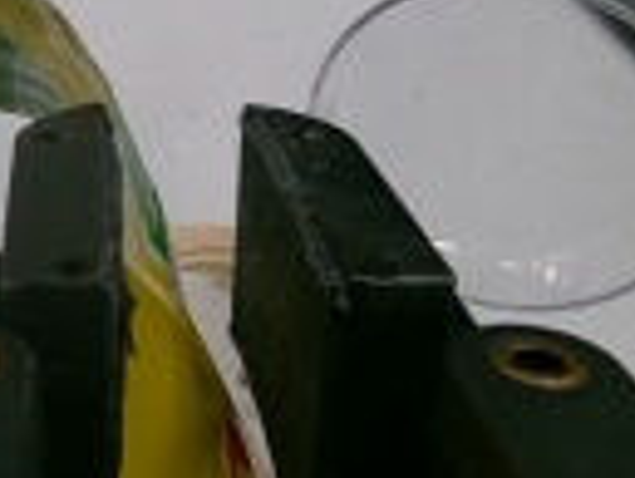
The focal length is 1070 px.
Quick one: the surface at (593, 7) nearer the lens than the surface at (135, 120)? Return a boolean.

True

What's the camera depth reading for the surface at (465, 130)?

About 24.1 cm.

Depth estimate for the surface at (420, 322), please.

About 8.1 cm.

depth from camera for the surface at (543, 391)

About 7.7 cm.

